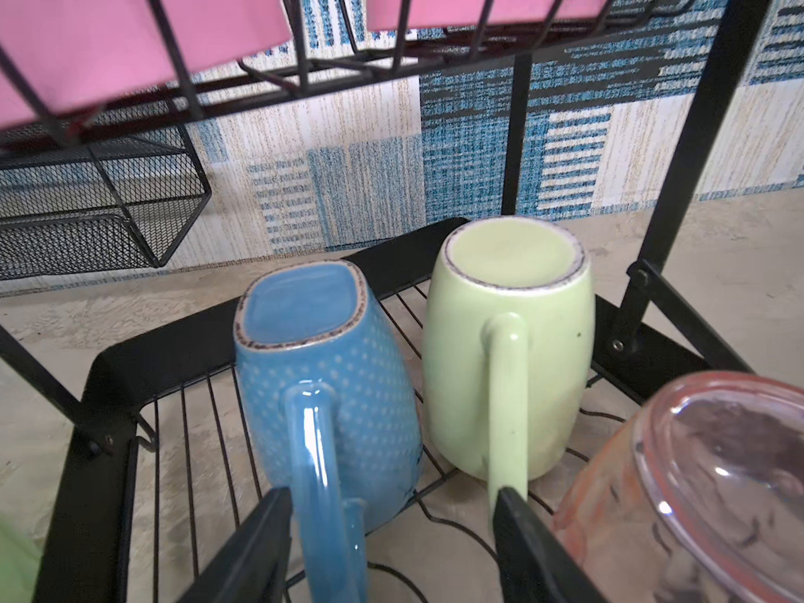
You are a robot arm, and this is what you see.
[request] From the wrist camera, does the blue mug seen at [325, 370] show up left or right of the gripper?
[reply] left
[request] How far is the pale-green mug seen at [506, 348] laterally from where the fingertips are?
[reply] 4.1 centimeters right
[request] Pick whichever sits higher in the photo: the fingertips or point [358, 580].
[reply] the fingertips
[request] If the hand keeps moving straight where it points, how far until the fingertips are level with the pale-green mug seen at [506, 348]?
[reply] approx. 4.6 centimeters
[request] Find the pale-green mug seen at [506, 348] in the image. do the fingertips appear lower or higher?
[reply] lower
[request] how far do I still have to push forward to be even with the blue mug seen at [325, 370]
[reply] approx. 3.5 centimeters
